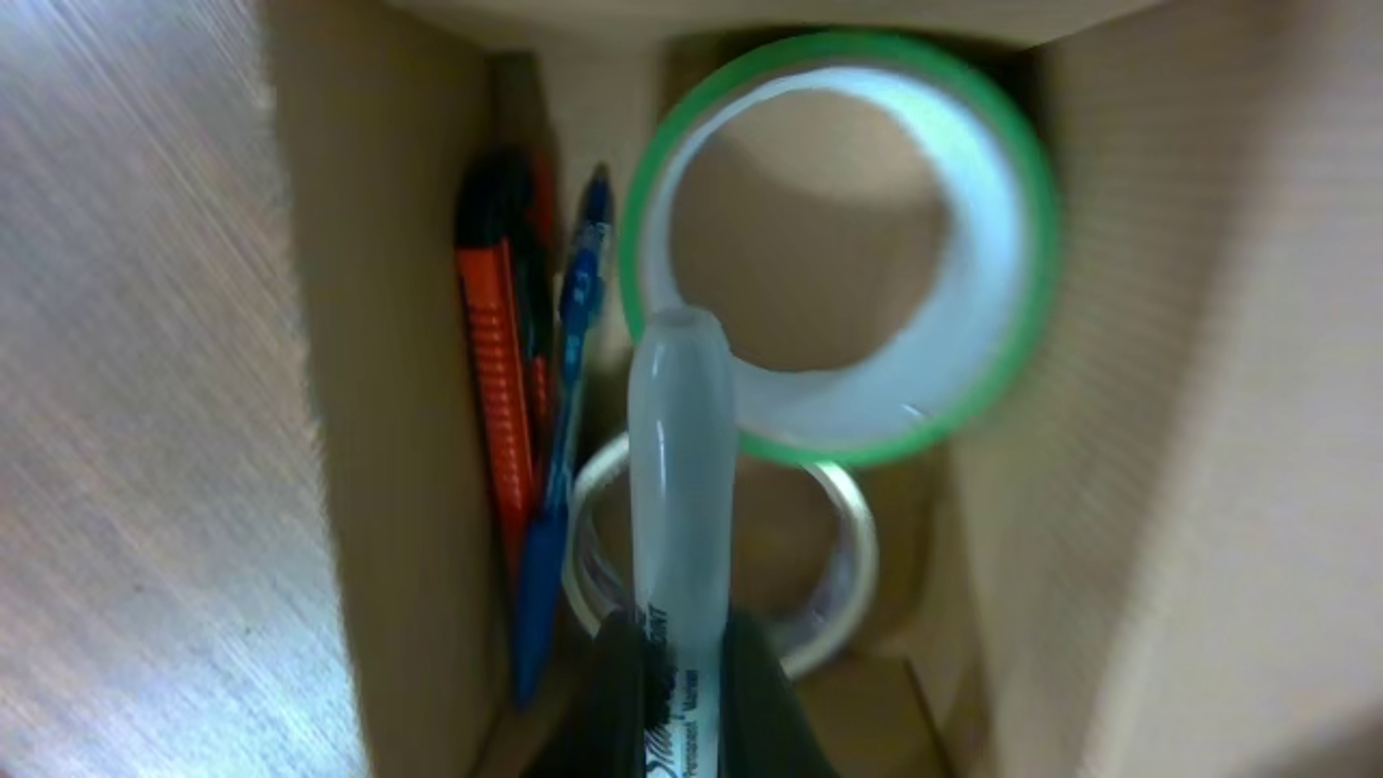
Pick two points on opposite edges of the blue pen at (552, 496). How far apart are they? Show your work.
Physical span ≈ 16.4 cm
Edges: (522, 705), (600, 167)
Span in pixels = √((600 - 522)² + (705 - 167)²) = 544 px
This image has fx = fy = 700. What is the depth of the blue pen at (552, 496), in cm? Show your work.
Depth = focal length · physical span / span in pixels = 700 · 16.4 / 544 = 21.1 cm
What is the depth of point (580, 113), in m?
0.188
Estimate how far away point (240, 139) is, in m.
0.195
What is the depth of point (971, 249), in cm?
18.3
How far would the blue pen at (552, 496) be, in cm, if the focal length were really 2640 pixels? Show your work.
Depth = focal length · physical span / span in pixels = 2640 · 16.4 / 544 = 79.6 cm
